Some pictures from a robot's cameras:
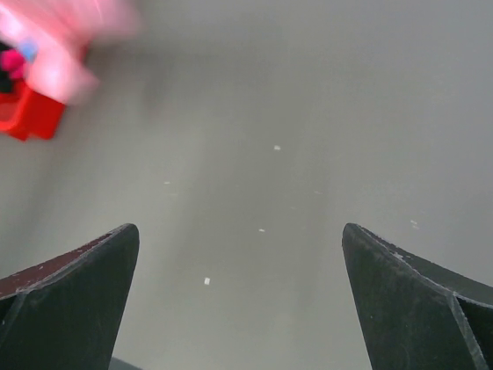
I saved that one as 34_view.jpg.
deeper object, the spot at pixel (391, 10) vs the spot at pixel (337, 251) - the spot at pixel (391, 10)
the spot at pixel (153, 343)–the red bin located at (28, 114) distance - 362 mm
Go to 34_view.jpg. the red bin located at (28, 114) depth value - 488 mm
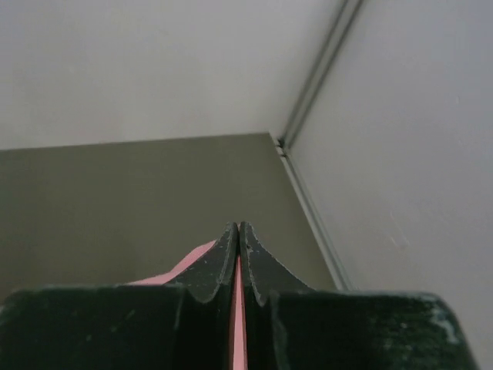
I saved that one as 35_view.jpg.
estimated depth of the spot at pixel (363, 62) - 495 mm
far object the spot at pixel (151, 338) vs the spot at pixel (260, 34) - the spot at pixel (260, 34)
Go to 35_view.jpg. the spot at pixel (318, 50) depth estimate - 561 mm
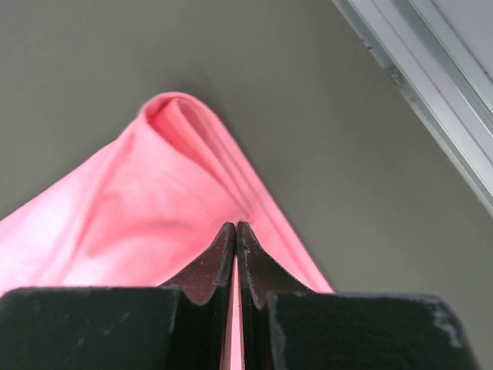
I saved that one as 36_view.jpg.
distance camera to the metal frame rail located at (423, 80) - 165 mm
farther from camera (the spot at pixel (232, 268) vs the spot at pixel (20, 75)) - the spot at pixel (20, 75)
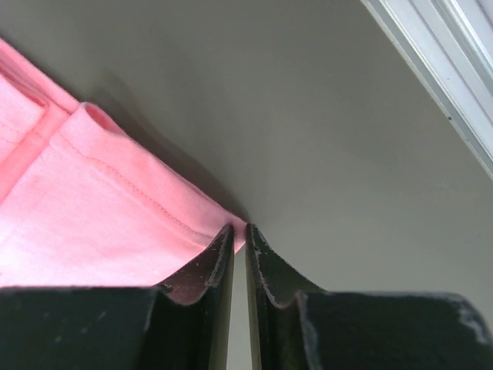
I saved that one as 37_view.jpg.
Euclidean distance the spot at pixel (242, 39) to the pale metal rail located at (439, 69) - 87 mm
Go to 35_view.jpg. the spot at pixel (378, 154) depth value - 486 mm
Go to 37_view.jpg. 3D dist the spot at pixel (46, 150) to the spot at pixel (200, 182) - 66 mm
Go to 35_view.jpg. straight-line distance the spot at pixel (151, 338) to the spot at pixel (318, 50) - 613 mm
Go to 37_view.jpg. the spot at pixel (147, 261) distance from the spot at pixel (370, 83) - 134 mm
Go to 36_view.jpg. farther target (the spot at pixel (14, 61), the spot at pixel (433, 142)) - the spot at pixel (14, 61)
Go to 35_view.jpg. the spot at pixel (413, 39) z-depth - 407 mm
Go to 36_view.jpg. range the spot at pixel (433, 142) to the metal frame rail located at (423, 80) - 33 mm
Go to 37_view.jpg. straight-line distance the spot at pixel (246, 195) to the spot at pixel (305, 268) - 55 mm
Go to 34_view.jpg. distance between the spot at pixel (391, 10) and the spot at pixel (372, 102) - 142 mm
